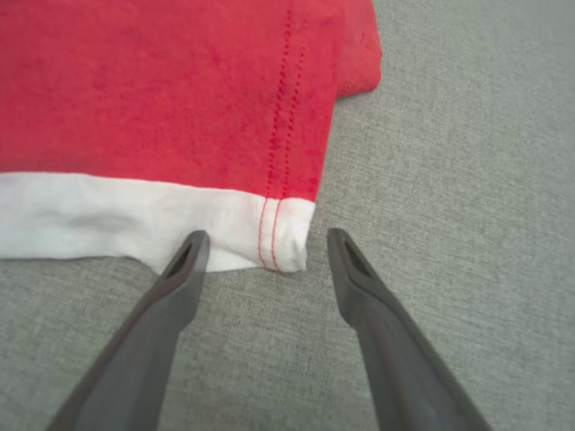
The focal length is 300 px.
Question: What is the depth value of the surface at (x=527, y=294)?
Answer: 5.2 in

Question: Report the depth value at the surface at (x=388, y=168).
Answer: 5.3 in

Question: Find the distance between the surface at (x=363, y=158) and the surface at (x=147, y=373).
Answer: 4.5 in

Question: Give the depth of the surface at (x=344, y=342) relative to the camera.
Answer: 4.2 in

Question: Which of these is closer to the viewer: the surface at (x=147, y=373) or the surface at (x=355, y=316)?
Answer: the surface at (x=147, y=373)

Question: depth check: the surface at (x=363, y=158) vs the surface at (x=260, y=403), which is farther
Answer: the surface at (x=363, y=158)

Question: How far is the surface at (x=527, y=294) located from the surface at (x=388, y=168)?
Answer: 3.1 in

